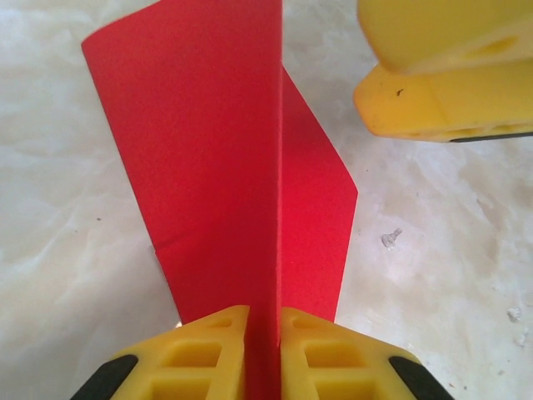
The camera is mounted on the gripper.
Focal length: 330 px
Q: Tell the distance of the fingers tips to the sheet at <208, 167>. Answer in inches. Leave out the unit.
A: 2.5
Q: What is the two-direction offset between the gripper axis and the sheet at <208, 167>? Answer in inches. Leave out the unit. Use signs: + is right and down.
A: -0.9, -1.1
